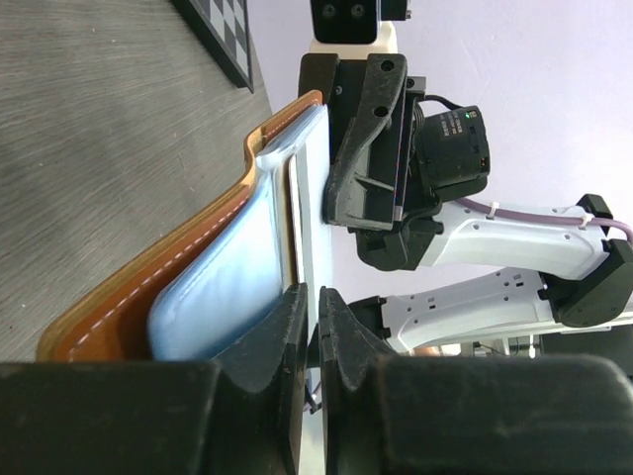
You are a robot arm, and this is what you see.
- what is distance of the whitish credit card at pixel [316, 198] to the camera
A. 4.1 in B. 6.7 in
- B. 6.7 in
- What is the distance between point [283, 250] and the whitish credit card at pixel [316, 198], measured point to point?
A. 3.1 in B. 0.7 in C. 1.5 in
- C. 1.5 in
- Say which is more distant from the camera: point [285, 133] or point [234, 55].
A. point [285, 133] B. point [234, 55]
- B. point [234, 55]
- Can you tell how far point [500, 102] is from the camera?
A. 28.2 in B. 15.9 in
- A. 28.2 in
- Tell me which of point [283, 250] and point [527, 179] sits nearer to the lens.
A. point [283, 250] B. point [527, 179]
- A. point [283, 250]
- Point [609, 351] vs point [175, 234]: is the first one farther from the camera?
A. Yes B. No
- A. Yes
